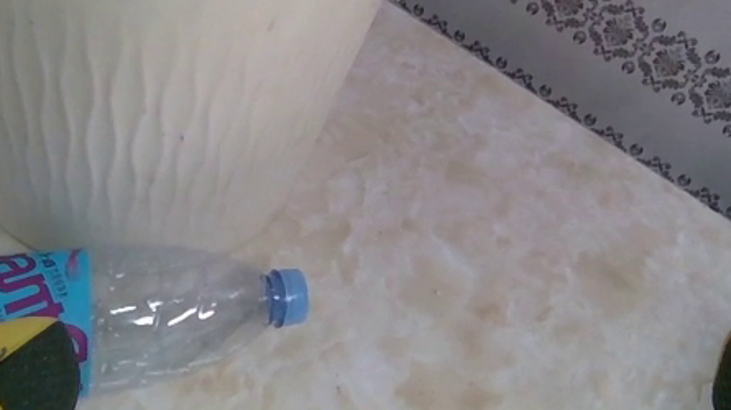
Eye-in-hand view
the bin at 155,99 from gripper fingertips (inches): 9
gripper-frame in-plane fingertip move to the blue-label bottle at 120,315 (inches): 5 left and 6 down
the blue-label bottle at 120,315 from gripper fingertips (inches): 10
